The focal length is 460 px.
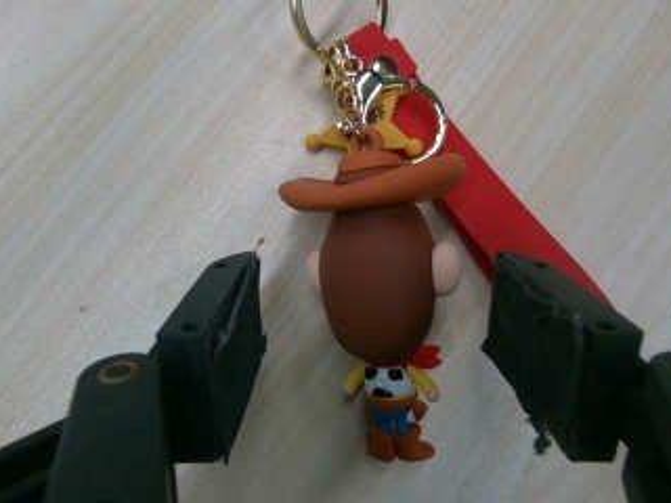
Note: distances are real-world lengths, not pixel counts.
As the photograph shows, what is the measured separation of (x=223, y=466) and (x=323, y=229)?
0.064 meters

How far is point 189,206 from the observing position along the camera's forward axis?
4.73 inches

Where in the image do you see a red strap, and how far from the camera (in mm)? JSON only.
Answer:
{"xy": [504, 210], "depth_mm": 113}

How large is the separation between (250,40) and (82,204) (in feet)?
0.208

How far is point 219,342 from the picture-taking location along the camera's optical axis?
0.071 metres

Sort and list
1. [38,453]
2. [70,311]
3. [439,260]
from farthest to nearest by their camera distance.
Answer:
[70,311] → [439,260] → [38,453]

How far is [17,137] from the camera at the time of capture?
0.121 metres

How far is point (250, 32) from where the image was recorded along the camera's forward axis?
127mm

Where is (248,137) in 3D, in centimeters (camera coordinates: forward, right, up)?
(12.3, -2.3, 3.1)

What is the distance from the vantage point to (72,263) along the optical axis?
11.7 centimetres

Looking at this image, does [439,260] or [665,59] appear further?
[665,59]

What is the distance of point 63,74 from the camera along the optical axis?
124mm

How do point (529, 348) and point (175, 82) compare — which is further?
point (175, 82)

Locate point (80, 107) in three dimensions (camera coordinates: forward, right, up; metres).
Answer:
(0.122, -0.069, 0.039)

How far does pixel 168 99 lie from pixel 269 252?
5.0 centimetres

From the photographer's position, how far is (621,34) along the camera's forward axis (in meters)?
0.132

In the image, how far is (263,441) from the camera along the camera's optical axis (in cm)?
11.3

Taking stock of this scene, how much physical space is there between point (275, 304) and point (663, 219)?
10.9 cm
